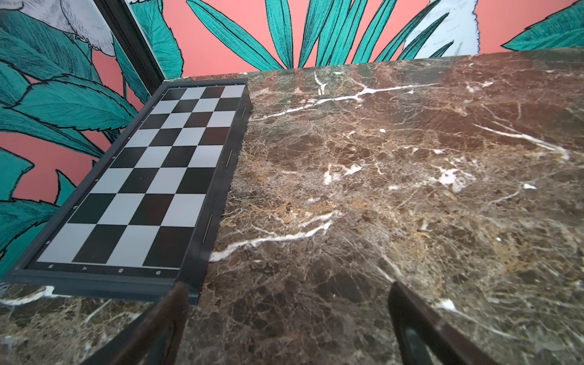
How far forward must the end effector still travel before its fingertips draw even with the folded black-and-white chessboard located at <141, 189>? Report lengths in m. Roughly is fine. 0.09 m
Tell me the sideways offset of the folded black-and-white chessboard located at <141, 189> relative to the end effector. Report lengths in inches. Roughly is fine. left by 5 in
